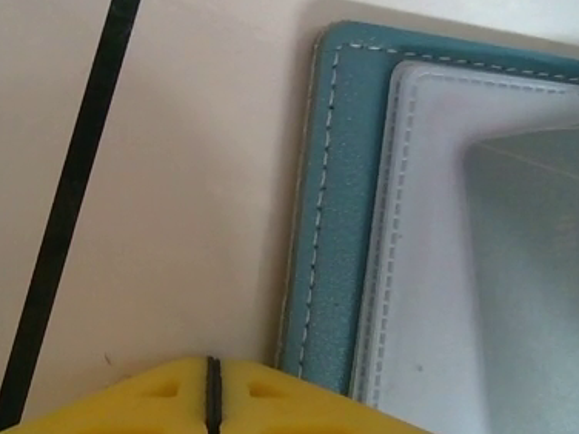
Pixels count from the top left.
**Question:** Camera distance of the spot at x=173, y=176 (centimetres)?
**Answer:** About 8.7 cm.

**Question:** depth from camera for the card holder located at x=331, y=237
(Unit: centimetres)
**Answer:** About 9.2 cm.

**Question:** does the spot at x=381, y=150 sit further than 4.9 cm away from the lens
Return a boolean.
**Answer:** True

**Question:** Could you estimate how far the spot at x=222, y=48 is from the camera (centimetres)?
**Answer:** About 8.6 cm.

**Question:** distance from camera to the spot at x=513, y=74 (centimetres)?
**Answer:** About 9.7 cm.

